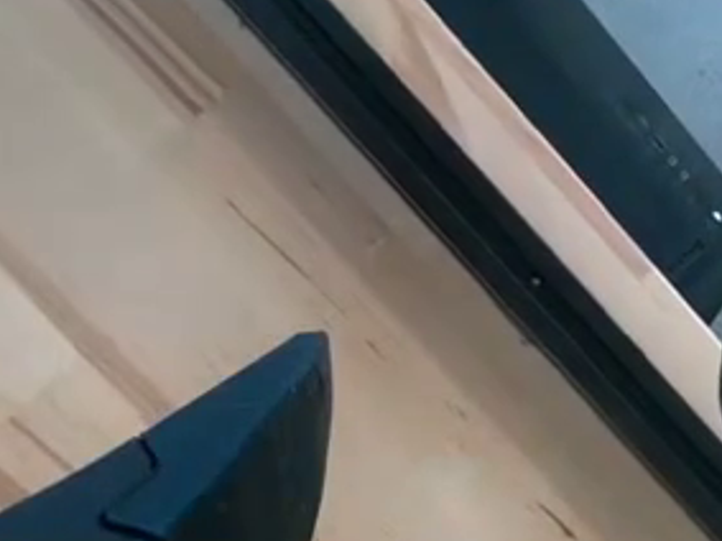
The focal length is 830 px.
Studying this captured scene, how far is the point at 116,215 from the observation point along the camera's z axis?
0.804ft

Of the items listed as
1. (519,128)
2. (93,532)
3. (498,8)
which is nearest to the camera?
(93,532)

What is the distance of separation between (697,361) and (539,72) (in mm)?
376

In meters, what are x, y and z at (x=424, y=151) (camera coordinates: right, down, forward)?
(0.019, -0.034, 0.233)

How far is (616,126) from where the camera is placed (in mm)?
573

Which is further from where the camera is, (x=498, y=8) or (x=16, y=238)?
(x=498, y=8)

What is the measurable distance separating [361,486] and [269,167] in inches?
3.82

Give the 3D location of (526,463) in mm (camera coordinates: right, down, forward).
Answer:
(51, 58, 251)

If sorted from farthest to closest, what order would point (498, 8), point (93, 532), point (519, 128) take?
point (498, 8), point (519, 128), point (93, 532)

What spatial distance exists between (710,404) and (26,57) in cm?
22.0

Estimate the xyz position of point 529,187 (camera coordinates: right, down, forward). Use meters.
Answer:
(0.049, -0.024, 0.233)

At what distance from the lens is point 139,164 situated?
245 millimetres

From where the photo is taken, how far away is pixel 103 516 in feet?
0.215

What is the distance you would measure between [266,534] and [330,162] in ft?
0.571

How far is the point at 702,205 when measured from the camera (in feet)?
1.887

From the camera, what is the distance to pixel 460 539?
0.820ft

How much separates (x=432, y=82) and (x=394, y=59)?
0.013 metres

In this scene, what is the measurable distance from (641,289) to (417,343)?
6.8cm

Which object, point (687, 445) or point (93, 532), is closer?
point (93, 532)

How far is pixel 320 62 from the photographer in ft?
0.752

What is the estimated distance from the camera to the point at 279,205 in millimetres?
247

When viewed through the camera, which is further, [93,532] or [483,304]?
[483,304]

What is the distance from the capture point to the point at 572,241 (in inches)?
9.19
